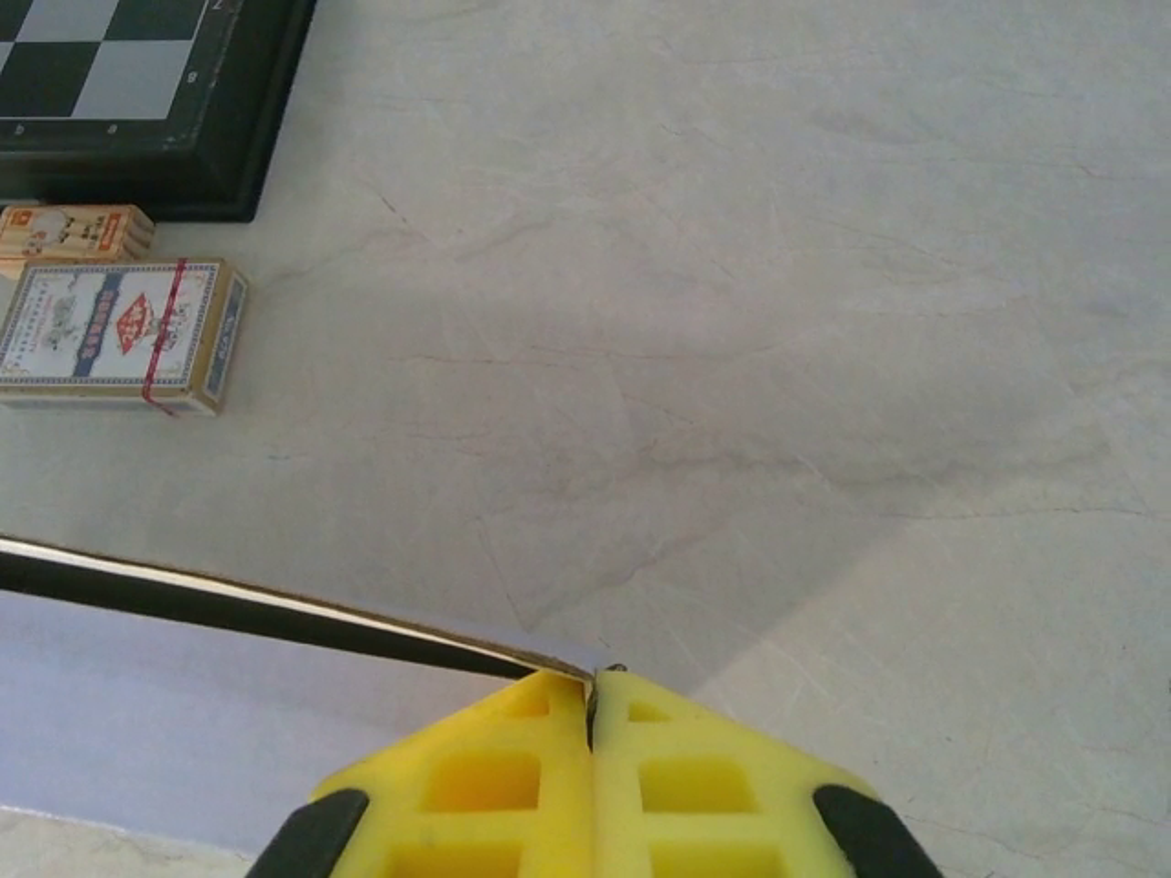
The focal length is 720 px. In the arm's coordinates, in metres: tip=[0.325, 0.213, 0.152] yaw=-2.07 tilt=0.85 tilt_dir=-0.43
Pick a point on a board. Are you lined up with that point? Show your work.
Board: pixel (136, 101)
Spot straight below the gripper: (621, 725)
Offset right in the image ~ -0.183 m
Offset up in the image ~ 0.227 m
Image right, in the arm's axes = (cos(yaw), sin(yaw)) = (cos(-2.07), sin(-2.07)) = (-0.479, -0.878)
Image up, in the arm's axes = (-sin(yaw), cos(yaw)) = (0.878, -0.479)
Move = offset right * image right + offset up * image up = -0.183 * (-0.479, -0.878) + 0.227 * (0.878, -0.479) = (0.287, 0.052) m
Target = tip + move = (0.325, 0.213) + (0.287, 0.052) = (0.612, 0.265) m
Distance to move = sqrt(0.287**2 + 0.052**2) = 0.292 m
Lined up (within 0.02 m)? 0.292 >= 0.02, so no
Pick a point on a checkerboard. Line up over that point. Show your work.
Checkerboard: pixel (79, 59)
Spot straight below the gripper: (621, 725)
Offset right in the image ~ -0.213 m
Offset up in the image ~ 0.253 m
Image right, in the arm's axes = (cos(yaw), sin(yaw)) = (cos(-2.07), sin(-2.07)) = (-0.479, -0.878)
Image up, in the arm's axes = (-sin(yaw), cos(yaw)) = (0.878, -0.479)
Move = offset right * image right + offset up * image up = -0.213 * (-0.479, -0.878) + 0.253 * (0.878, -0.479) = (0.324, 0.066) m
Target = tip + move = (0.325, 0.213) + (0.324, 0.066) = (0.649, 0.279) m
Distance to move = sqrt(0.324**2 + 0.066**2) = 0.331 m
Lined up before moving (within 0.02 m)? 0.331 >= 0.02, so no
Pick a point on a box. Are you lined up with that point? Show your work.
Box: pixel (139, 333)
Spot straight below the gripper: (621, 725)
Offset right in the image ~ -0.177 m
Offset up in the image ~ 0.137 m
Image right, in the arm's axes = (cos(yaw), sin(yaw)) = (cos(-2.07), sin(-2.07)) = (-0.479, -0.878)
Image up, in the arm's axes = (-sin(yaw), cos(yaw)) = (0.878, -0.479)
Move = offset right * image right + offset up * image up = -0.177 * (-0.479, -0.878) + 0.137 * (0.878, -0.479) = (0.205, 0.090) m
Target = tip + move = (0.325, 0.213) + (0.205, 0.090) = (0.530, 0.303) m
Distance to move = sqrt(0.205**2 + 0.090**2) = 0.224 m
Lined up (within 0.02 m)? 0.224 >= 0.02, so no
